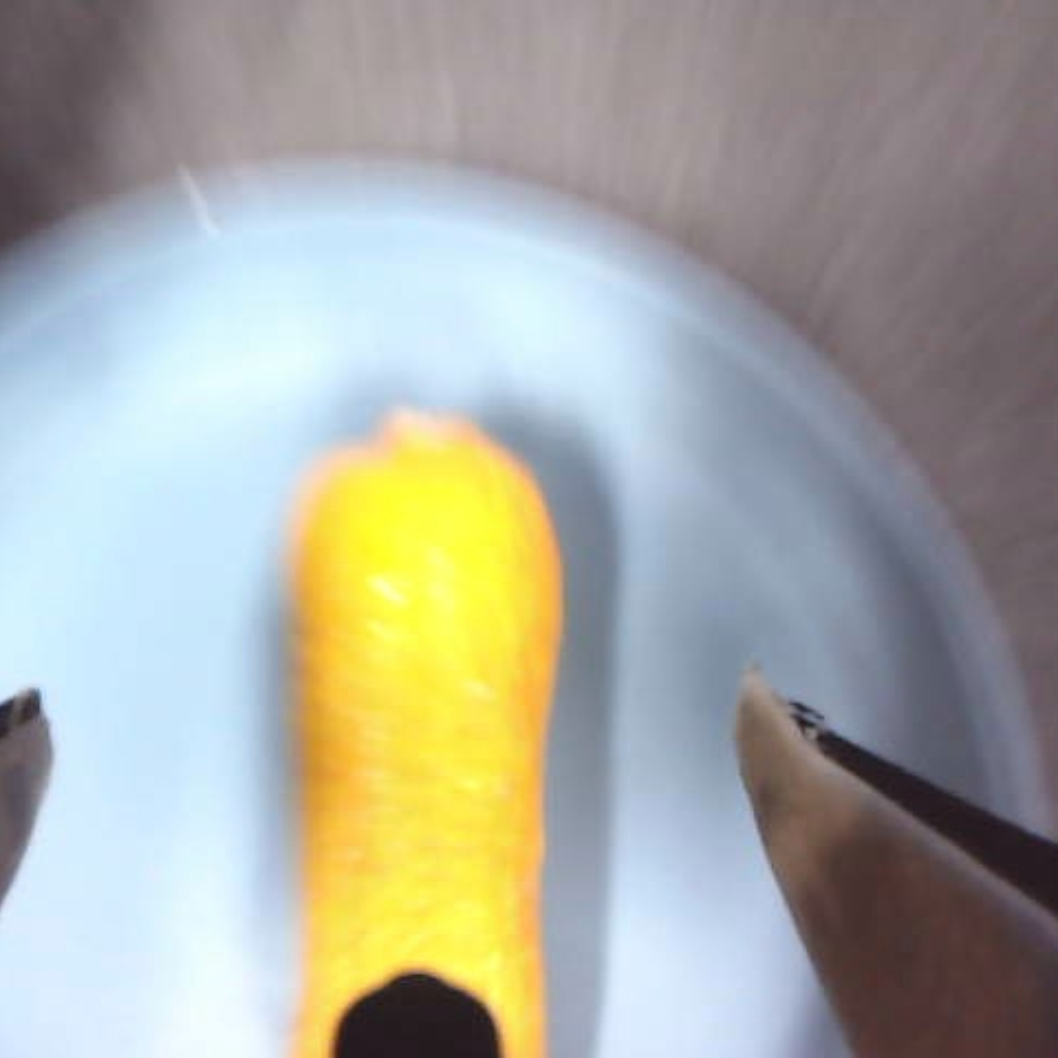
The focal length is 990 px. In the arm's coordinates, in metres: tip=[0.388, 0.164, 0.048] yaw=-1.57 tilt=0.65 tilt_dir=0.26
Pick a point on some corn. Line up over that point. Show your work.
Corn: at (422, 772)
Where the gripper would land: (400, 717)
Error right in the image ≈ 0.004 m
Error up in the image ≈ -0.007 m
Image right, in the arm's axes = (cos(yaw), sin(yaw)) = (cos(-1.57), sin(-1.57)) = (0.001, -1.000)
Image up, in the arm's axes = (-sin(yaw), cos(yaw)) = (1.000, 0.001)
Move = error right * image right + error up * image up = 0.004 * (0.001, -1.000) + (-0.007) * (1.000, 0.001) = (-0.007, -0.004) m
Goal = tip + move = (0.388, 0.164) + (-0.007, -0.004) = (0.381, 0.160) m
Length of the move = sqrt((-0.007)^2 + (-0.004)^2) = 0.008 m
Already lined up (within 0.02 m)? 0.008 < 0.02, so yes
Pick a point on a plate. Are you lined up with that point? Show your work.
Plate: at (73, 505)
Where the gripper would land: (400, 717)
Error right in the image ≈ -0.065 m
Error up in the image ≈ 0.040 m
Image right, in the arm's axes = (cos(yaw), sin(yaw)) = (cos(-1.57), sin(-1.57)) = (0.001, -1.000)
Image up, in the arm's axes = (-sin(yaw), cos(yaw)) = (1.000, 0.001)
Move = error right * image right + error up * image up = -0.065 * (0.001, -1.000) + 0.040 * (1.000, 0.001) = (0.040, 0.065) m
Goal = tip + move = (0.388, 0.164) + (0.040, 0.065) = (0.428, 0.229) m
Length of the move = sqrt(0.040^2 + 0.065^2) = 0.076 m
Lined up (within 0.02 m)? 0.076 >= 0.02, so no
